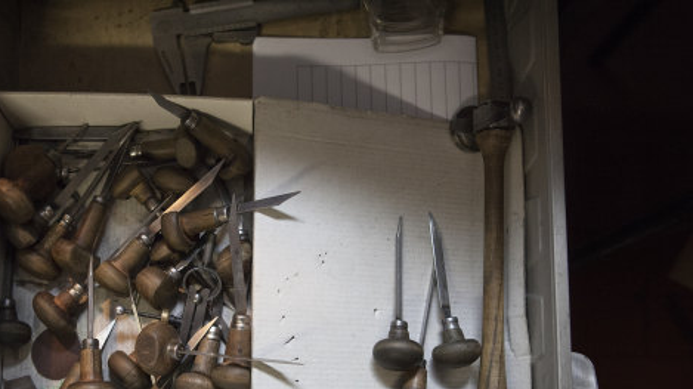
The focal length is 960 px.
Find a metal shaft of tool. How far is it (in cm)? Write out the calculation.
Position in the image: (237, 259)
Endpoints: (232, 195), (241, 312)
Span in pixels = sqrt((241 - 232)^2 + (312 - 195)^2) = 117 px
True span ≈ 8.1 cm
Depth = focal length * true span / span in pixels = 960 * 8.1 / 117 = 66.5 cm
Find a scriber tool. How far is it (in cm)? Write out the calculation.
Position in the image: (451, 324)
Endpoints: (430, 212), (458, 367)
Span in pixels = sqrt((458 - 430)^2 + (367 - 212)^2) = 158 px
True span ≈ 10.4 cm
Depth = focal length * true span / span in pixels = 960 * 10.4 / 158 = 63.2 cm
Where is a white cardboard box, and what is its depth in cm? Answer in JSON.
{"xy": [287, 293], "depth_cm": 64.3}
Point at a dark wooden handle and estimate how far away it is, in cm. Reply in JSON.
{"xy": [492, 380], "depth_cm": 63.5}
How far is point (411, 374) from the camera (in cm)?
64.6
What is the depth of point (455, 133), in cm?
67.9
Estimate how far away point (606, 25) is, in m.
0.912
